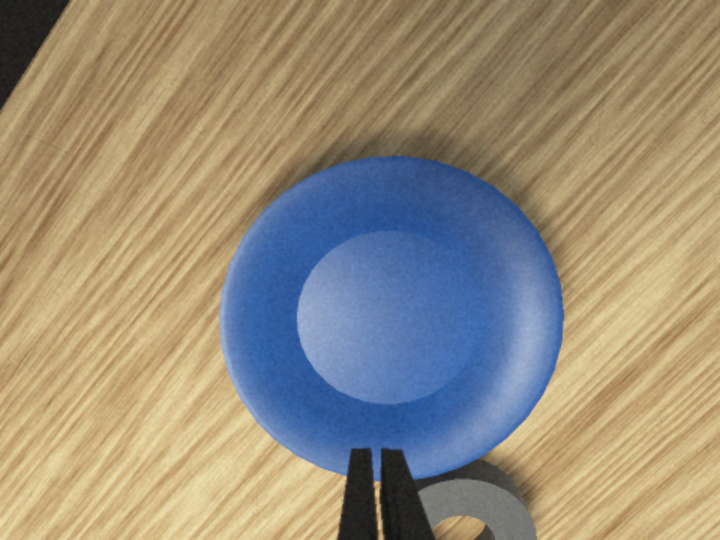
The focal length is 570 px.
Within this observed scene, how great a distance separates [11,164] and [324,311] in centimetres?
15.2

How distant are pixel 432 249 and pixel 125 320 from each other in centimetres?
14.5

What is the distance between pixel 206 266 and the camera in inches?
10.09

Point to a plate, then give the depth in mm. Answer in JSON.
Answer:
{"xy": [392, 315], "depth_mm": 258}

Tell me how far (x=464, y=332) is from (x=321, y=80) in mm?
126

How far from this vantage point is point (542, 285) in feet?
0.797

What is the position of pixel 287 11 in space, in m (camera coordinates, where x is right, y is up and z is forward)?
(-0.030, 0.105, 0.230)

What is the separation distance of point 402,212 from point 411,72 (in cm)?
5.7

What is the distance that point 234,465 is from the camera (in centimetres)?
28.1

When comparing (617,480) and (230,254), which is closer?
(230,254)

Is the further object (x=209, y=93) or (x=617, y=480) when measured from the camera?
(x=617, y=480)

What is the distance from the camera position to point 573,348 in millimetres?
266

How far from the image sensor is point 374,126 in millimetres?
242

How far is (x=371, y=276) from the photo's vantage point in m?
0.253

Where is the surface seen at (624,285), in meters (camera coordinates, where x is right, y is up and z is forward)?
(0.118, -0.007, 0.259)

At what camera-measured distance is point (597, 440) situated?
10.94 inches

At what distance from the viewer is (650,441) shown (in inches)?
10.95
